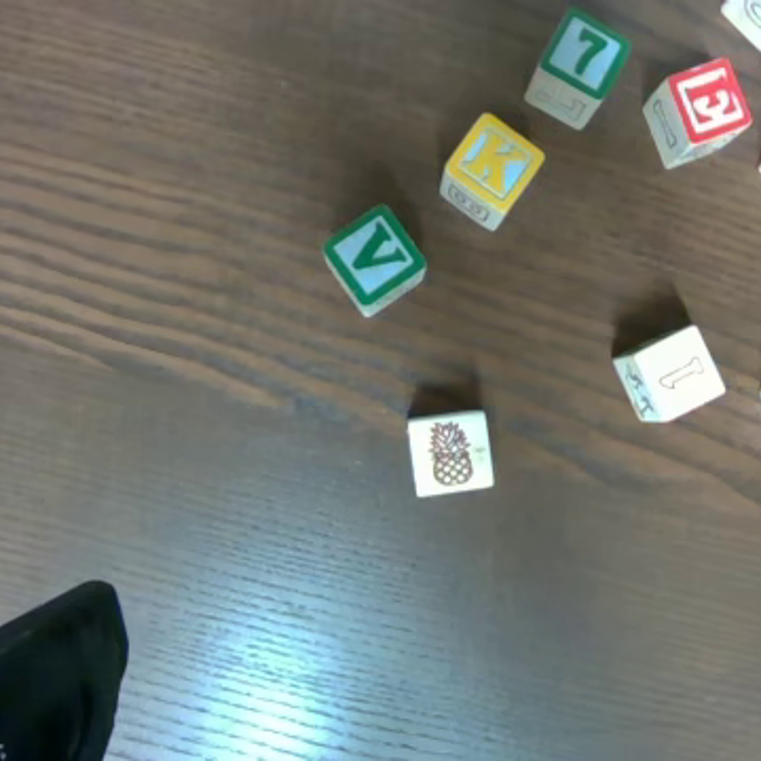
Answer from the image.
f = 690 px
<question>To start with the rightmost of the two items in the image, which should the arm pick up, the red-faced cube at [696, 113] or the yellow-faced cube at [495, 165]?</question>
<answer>The red-faced cube</answer>
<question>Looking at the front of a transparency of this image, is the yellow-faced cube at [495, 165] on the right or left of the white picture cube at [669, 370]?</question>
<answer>Left</answer>
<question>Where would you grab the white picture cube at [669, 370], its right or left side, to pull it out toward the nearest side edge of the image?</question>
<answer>Right</answer>
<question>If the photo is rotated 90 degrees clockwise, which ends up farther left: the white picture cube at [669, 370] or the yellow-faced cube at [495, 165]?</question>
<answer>The white picture cube</answer>
